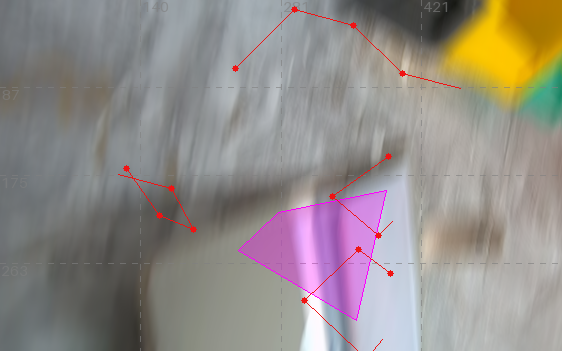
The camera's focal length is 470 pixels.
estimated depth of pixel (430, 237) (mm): 254
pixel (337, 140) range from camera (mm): 195
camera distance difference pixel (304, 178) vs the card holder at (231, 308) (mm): 42
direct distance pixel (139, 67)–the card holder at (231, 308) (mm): 65
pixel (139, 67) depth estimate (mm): 133
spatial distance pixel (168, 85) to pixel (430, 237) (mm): 170
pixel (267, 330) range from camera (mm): 151
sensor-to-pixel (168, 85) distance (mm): 139
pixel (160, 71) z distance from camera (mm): 137
